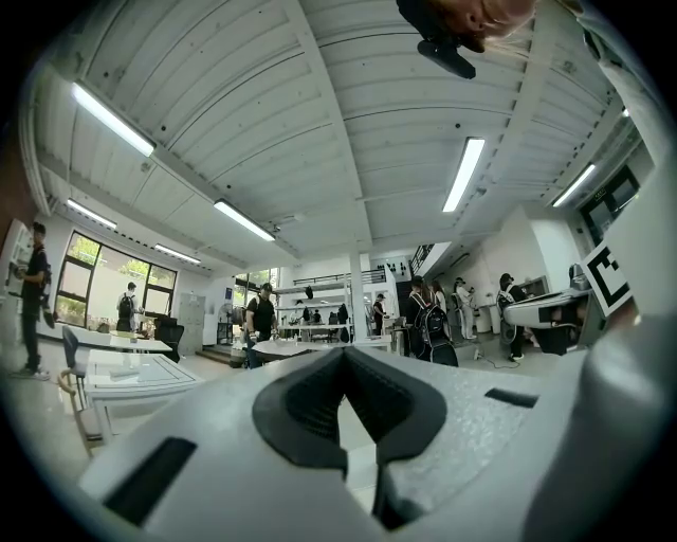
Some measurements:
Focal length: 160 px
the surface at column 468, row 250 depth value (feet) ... 14
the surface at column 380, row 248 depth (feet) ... 12
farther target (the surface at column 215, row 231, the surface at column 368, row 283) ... surface at column 368, row 283
